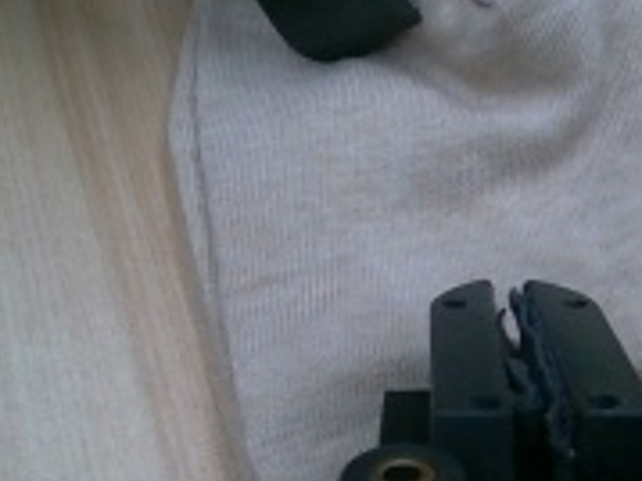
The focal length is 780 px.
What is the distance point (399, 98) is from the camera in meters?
0.122

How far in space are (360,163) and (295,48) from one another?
0.027 m

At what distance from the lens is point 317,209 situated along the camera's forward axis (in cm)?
11.2

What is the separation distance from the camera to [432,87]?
127 mm

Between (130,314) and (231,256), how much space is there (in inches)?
0.84

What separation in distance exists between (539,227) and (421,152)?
0.068ft

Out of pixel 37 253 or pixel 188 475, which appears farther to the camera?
pixel 37 253

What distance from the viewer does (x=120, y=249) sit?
133 millimetres

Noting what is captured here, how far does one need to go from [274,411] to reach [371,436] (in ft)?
0.044

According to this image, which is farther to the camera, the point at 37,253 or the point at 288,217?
the point at 37,253

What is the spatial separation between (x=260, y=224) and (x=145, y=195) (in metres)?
0.035

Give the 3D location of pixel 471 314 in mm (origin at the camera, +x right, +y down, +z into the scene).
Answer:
(17, 8, 88)

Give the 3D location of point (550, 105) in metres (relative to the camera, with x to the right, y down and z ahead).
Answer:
(0.036, -0.021, 0.120)

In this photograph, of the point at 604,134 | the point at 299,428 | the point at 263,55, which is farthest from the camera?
the point at 263,55

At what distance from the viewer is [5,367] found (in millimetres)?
124

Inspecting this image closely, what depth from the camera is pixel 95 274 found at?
131 mm

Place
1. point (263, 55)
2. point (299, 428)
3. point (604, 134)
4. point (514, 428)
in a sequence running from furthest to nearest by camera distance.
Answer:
point (263, 55) > point (604, 134) > point (299, 428) > point (514, 428)

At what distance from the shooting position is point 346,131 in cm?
11.9

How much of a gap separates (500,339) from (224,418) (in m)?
0.047

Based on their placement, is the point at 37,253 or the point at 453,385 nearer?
the point at 453,385

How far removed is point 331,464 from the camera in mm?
91

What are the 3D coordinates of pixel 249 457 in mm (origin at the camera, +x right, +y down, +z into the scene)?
(-9, 29, 104)

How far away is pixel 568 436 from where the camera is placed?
6.8 cm
